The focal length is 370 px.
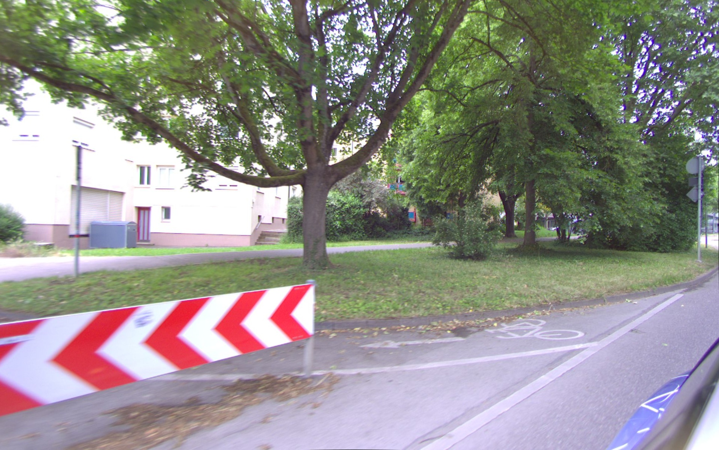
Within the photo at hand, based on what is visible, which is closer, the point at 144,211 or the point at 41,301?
the point at 41,301

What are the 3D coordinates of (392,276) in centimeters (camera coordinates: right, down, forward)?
(83, 119, 824)

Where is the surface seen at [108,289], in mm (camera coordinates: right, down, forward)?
(-4546, 1215, 6861)

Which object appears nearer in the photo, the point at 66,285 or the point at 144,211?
the point at 66,285

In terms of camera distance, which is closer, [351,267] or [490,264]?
[351,267]

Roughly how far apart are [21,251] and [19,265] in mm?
3344

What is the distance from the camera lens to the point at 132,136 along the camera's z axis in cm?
1168

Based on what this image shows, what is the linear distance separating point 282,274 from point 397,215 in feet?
72.1

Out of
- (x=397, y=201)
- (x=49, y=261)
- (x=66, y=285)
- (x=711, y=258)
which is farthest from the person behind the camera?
(x=397, y=201)

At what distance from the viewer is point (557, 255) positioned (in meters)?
12.7

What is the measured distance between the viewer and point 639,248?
16727 mm

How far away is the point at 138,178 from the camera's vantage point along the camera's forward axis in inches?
910

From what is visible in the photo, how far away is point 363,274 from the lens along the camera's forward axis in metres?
8.25

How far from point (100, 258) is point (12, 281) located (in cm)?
415

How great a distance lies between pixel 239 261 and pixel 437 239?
6517 mm

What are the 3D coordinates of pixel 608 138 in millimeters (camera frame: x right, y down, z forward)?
(8126, -2525, 11906)

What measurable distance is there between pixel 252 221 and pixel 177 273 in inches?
564

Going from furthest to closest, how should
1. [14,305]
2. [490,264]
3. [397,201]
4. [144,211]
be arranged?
[397,201]
[144,211]
[490,264]
[14,305]

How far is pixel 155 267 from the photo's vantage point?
9770mm

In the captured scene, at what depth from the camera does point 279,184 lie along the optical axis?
813cm

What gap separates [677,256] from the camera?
14.2 metres

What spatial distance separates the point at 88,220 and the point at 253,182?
16853 mm

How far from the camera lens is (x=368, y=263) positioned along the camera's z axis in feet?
32.6
